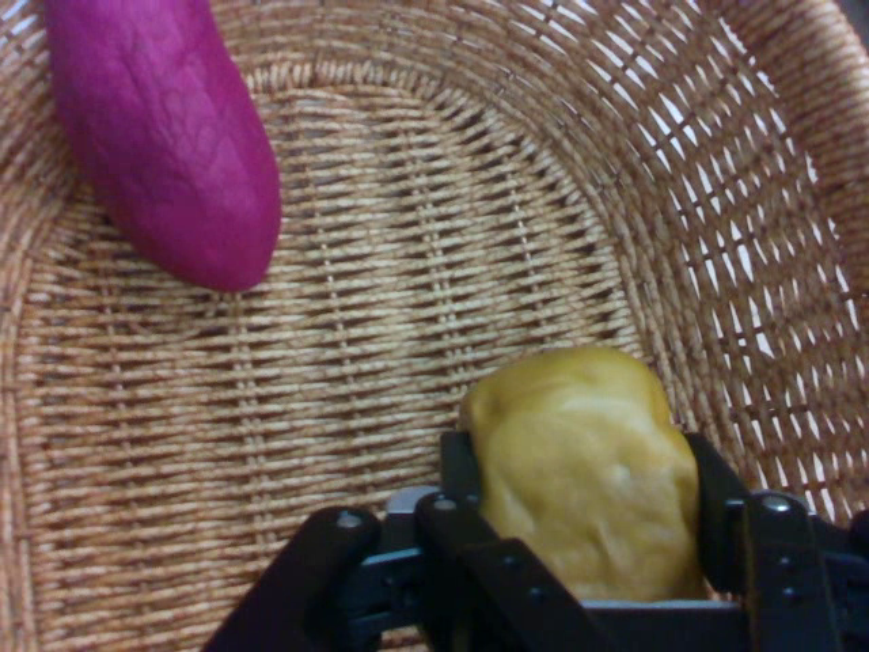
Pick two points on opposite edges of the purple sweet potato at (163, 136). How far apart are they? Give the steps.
Actual span ≈ 4.5 cm
Edges: (86, 171), (250, 99)
Span in pixels = √((250 - 86)² + (171 - 99)²) = 179 px
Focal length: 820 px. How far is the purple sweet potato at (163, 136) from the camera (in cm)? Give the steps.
Depth = focal length × actual span / span in pixels = 820 × 4.5 / 179 = 20.6 cm
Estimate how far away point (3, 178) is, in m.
0.23
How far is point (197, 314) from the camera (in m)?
0.24
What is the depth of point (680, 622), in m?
0.11
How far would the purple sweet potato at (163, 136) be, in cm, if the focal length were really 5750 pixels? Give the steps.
Depth = focal length × actual span / span in pixels = 5750 × 4.5 / 179 = 144.6 cm
